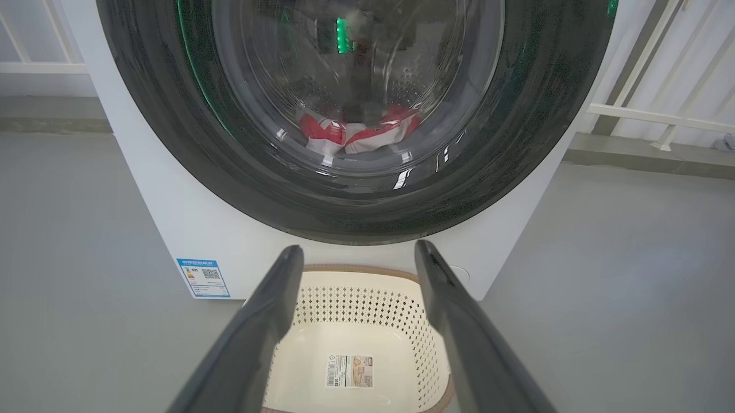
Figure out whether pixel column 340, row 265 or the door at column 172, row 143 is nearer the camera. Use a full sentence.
Between the door at column 172, row 143 and pixel column 340, row 265, the lens is nearest to the door at column 172, row 143.
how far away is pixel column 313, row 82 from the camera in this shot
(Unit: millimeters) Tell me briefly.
Pixel column 313, row 82 sits 362 millimeters from the camera.
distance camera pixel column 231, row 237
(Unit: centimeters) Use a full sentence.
The distance from the camera to pixel column 231, row 237 is 42.3 centimeters.
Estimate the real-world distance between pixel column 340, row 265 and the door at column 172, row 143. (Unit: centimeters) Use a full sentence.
The distance of pixel column 340, row 265 from the door at column 172, row 143 is about 29.0 centimeters.
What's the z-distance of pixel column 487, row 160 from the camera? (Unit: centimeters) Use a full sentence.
From where the picture was taken, pixel column 487, row 160 is about 32.3 centimeters away.
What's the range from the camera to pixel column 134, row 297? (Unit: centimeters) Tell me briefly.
Pixel column 134, row 297 sits 52.2 centimeters from the camera.
